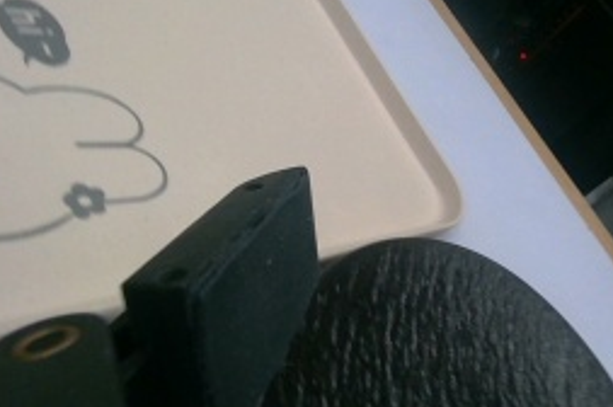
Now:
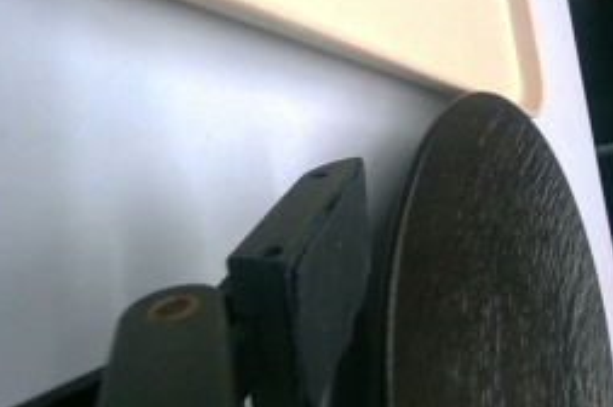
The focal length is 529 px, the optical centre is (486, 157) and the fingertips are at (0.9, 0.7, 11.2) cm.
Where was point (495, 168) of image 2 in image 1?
[408, 305]
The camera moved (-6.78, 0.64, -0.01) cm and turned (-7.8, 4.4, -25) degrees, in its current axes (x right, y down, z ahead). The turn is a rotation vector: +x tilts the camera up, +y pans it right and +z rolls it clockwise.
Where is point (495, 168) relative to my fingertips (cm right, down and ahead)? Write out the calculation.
Same point in image 1: (408, 305)
Lens distortion: small
Corrected for the turn = (408, 305) rotated by (7.8, -4.4, 25) degrees = (329, 179)
Disparity in x = 329 - 495 = -166 px
Pixels from centre = 329 - 486 = -157 px
Depth = (focal length * move right - pixels from centre * move ahead) / disparity = (529 * (-6.78) - (-157) * (-0.01)) / (-166) = (-3586.62 - 1.57) / (-166) = -3588.19 / (-166) = 21.6 cm
Right of the camera = (x - centre x) * depth / focal length = (495 - 486) * 21.6 / 529 = 0.4 cm
Down from the camera = (y - centre y) * depth / focal length = (168 - 157) * 21.6 / 529 = 0.4 cm
Offset = (right, down, depth) - fingertips = (0.4, 0.4, 21.6) - (0.9, 0.7, 11.2) = (-0.5, -0.3, 10.4) cm
Would closing now pinch that exact spot? no
